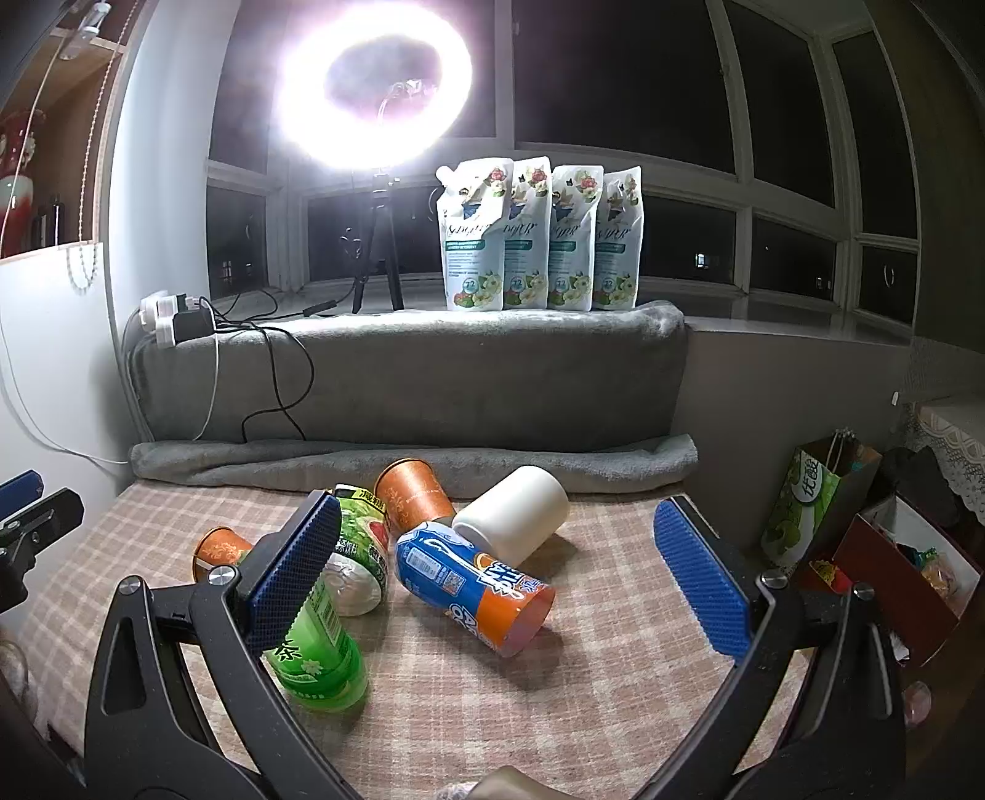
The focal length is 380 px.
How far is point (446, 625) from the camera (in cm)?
25.8
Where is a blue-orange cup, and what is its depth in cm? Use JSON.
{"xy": [474, 584], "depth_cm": 23.5}
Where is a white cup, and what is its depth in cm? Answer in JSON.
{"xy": [513, 512], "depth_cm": 30.3}
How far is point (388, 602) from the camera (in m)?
0.278
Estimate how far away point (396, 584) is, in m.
0.297
